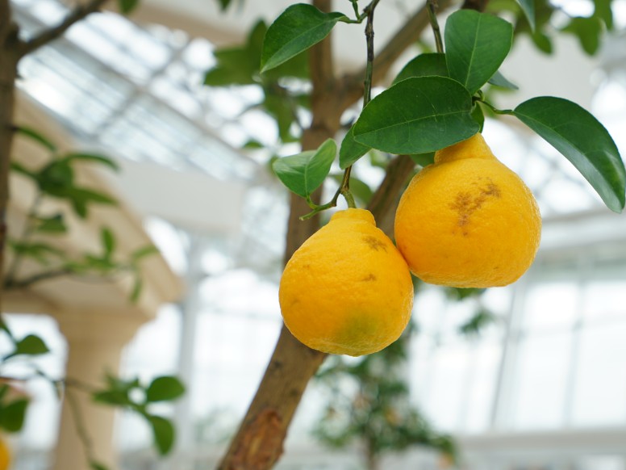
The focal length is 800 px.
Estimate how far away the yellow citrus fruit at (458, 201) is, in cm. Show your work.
Endpoints: (476, 133), (475, 288)
True size ≈ 10.1 cm
Size in the image = √((476 − 475)² + (288 − 133)²) = 155 px
Distance from the camera = focal length × true size / size in the image = 800 × 10.1 / 155 = 52.1 cm
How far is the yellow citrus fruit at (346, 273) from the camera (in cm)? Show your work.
Endpoints: (348, 208), (348, 355)
True size ≈ 9.5 cm
Size in the image = 355 − 208 = 147 px
Distance from the camera = focal length × true size / size in the image = 800 × 9.5 / 147 = 51.7 cm
